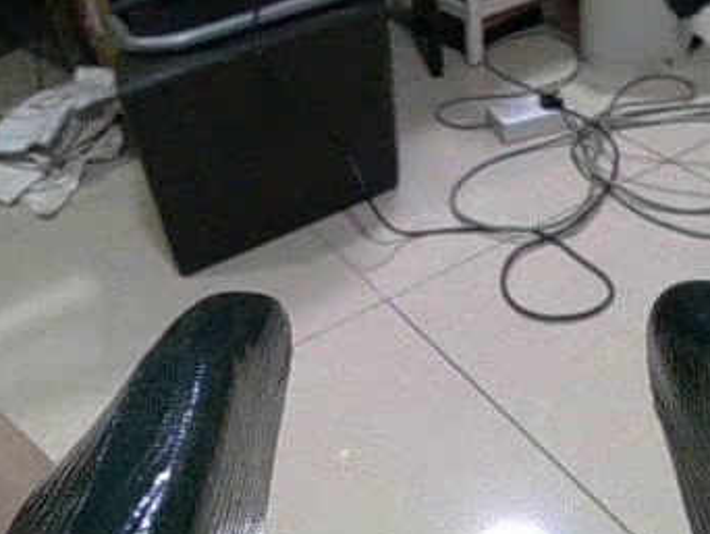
the surface at (569, 177) vs the surface at (561, 306) depth delta (mm): 209
lens-to-surface at (117, 5) distance (mm): 1202
Distance (the surface at (561, 306), the surface at (227, 77)) (mm): 522
